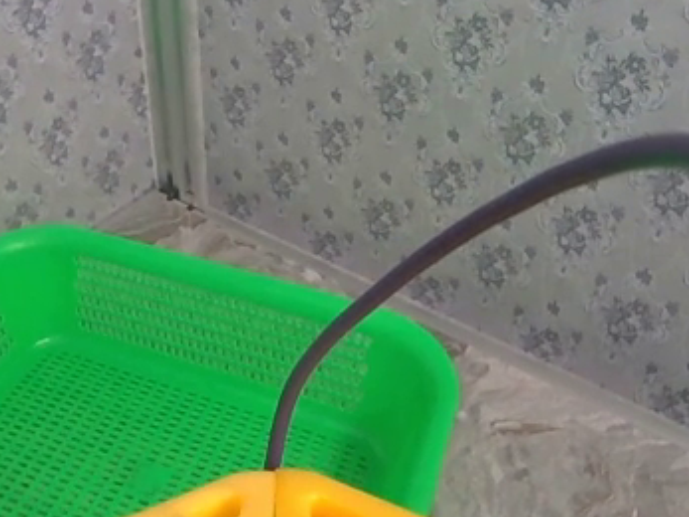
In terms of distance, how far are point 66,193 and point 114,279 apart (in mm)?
184

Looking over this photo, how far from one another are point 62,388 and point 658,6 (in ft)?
1.661

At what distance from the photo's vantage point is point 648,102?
56.2 cm

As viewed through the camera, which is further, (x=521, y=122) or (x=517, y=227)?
(x=517, y=227)

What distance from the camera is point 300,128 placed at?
0.746 m

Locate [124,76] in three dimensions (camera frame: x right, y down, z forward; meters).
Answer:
(-0.217, -0.179, 0.743)

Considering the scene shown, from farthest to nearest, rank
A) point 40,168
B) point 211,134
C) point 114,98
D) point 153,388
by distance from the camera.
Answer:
point 211,134
point 114,98
point 40,168
point 153,388

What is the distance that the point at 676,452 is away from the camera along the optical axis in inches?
23.73

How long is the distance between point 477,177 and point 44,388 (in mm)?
392

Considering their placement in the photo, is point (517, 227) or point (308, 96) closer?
point (517, 227)

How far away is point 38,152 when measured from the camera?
68.7cm

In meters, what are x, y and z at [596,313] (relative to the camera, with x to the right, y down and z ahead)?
(0.208, 0.045, 0.677)

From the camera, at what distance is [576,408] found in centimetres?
62.8

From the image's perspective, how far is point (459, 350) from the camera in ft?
2.187

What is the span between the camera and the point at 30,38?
0.628m

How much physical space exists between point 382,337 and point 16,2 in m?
0.396

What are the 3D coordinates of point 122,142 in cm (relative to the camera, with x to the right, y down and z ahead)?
(-22.9, -12.0, 77.9)

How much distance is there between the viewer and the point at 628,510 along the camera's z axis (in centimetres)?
56.2

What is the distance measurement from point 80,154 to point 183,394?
0.279 m

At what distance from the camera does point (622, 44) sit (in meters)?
0.550

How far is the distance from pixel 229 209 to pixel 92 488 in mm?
400

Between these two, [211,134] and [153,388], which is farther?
[211,134]

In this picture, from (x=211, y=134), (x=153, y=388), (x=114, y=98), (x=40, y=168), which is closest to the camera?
(x=153, y=388)
